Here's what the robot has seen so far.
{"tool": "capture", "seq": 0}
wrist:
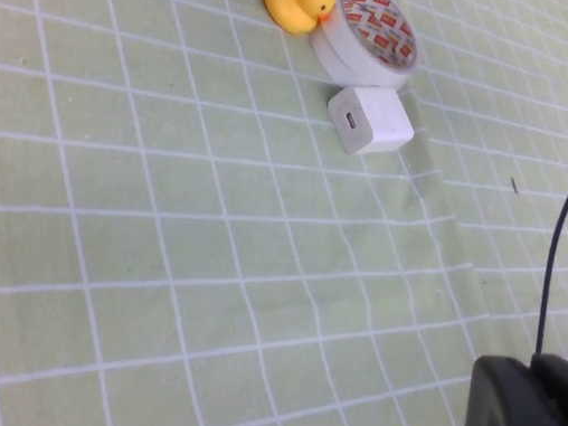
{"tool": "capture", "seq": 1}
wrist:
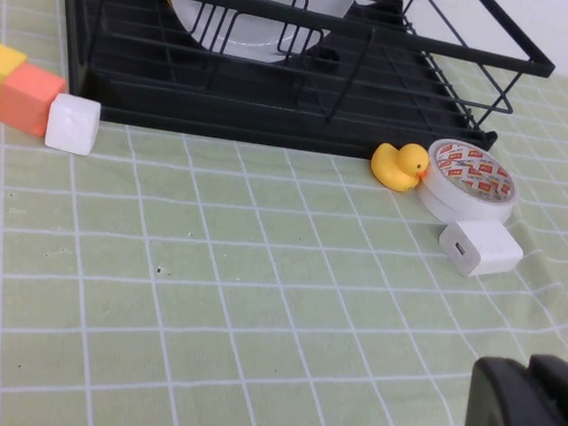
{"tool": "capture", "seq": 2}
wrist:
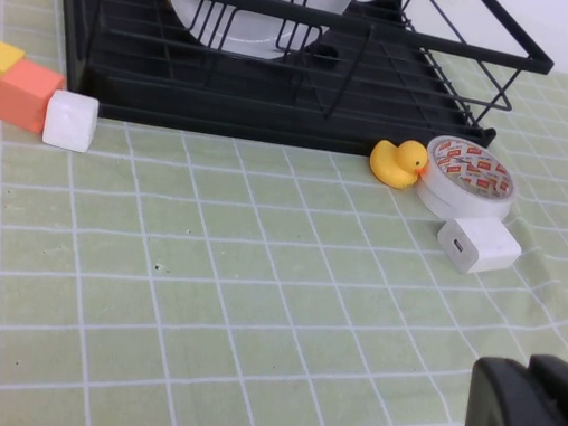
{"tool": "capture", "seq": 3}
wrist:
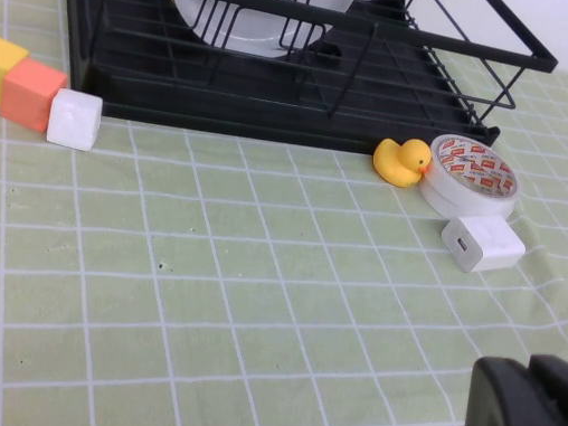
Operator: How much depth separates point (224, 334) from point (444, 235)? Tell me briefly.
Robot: Approximately 16.1cm.
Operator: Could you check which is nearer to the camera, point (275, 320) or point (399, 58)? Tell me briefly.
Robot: Going with point (275, 320).
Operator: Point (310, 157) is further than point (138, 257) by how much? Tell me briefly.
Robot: Roughly 16.1cm.
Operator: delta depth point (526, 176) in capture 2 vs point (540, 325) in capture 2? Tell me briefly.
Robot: About 18.0cm.
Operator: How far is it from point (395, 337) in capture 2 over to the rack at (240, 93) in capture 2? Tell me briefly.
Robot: roughly 26.5cm
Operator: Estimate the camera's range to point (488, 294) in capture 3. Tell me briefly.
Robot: 56.9cm, roughly.
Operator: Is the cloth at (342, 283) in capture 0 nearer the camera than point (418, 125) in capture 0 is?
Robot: Yes.
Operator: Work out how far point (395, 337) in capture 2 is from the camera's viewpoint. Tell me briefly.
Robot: Maybe 49.7cm.
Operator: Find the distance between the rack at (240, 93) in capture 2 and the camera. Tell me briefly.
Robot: Looks like 62.1cm.
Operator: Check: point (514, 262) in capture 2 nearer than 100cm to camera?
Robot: Yes.
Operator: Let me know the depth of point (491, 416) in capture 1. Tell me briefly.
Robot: That's 10.0cm.
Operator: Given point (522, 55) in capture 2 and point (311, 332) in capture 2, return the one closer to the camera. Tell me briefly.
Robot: Point (311, 332) in capture 2 is in front.
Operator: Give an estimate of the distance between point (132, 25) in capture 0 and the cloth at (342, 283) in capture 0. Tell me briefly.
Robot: ~20.8cm
